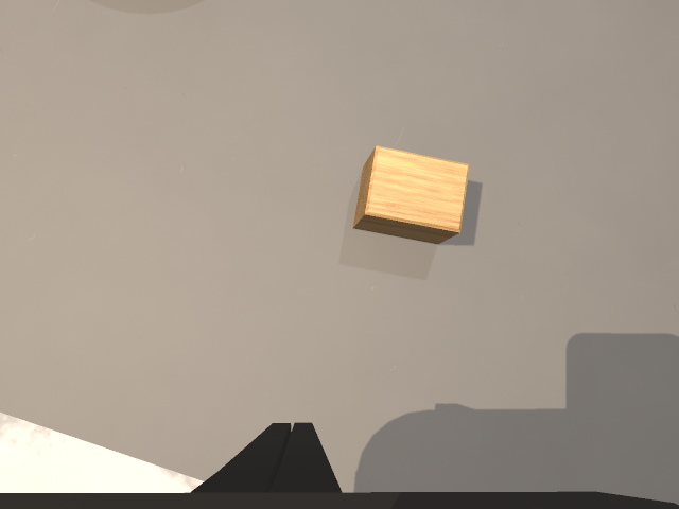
Query: Depth of the block at (411, 195) from the viewer?
Result: 26 cm
Query: What's the distance from my viewpoint to the point at (551, 353)?
Result: 29 cm
Query: Depth of the point at (241, 204) from the viewer?
Result: 28 cm
Query: how far apart the point at (29, 151) and the block at (411, 195)
Result: 16 cm
Query: Find the distance between the point at (280, 290) and the camera.
Result: 28 cm
Query: Find the distance between the point at (551, 353) and the point at (226, 88).
Result: 19 cm
Query: Tell me the distance from the camera to the point at (599, 144).
Result: 31 cm
